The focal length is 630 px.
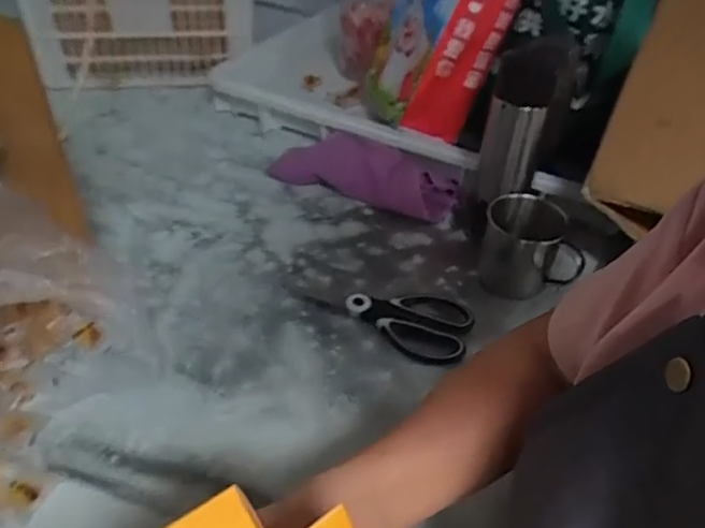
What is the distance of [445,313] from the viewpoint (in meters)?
0.62

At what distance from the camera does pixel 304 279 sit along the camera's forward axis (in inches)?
26.37

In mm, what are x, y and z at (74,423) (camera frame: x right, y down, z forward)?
(-227, 131, 513)

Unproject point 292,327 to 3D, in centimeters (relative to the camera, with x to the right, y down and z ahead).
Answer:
(-5.8, 6.2, 60.9)

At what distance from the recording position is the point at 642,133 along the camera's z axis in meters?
0.61

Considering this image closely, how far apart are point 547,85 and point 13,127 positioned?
1.681 ft

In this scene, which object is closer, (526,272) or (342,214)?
(526,272)

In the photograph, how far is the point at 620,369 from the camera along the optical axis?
0.945 feet

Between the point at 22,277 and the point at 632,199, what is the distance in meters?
0.55

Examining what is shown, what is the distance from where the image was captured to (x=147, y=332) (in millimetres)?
607

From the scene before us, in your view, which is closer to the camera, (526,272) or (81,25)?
(526,272)

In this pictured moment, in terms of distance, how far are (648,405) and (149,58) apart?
3.322 feet

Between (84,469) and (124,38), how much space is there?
0.77 meters

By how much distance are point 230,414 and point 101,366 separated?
134 millimetres

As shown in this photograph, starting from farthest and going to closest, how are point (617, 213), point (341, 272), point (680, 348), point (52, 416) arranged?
1. point (341, 272)
2. point (617, 213)
3. point (52, 416)
4. point (680, 348)

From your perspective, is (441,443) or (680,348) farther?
(441,443)

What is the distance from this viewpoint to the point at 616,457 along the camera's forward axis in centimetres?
27.8

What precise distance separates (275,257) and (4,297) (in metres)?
0.27

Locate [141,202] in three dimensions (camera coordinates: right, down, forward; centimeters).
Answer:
(-26.3, -7.7, 78.2)

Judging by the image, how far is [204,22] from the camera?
1.07m

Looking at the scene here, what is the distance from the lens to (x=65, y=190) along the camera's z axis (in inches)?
24.17

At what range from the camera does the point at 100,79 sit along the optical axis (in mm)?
1065

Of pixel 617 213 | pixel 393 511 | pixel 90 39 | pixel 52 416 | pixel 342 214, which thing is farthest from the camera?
pixel 90 39
